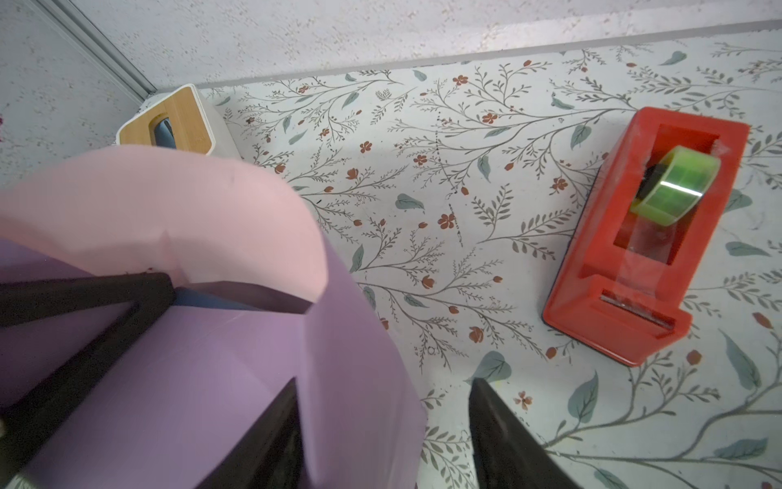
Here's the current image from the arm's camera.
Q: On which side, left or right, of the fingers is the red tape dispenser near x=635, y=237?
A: right
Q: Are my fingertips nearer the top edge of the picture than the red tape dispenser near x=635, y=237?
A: no
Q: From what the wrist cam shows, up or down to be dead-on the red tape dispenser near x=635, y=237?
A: up
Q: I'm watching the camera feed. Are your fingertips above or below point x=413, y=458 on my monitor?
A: above
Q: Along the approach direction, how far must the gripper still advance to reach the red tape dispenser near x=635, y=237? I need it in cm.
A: 8.4 centimeters
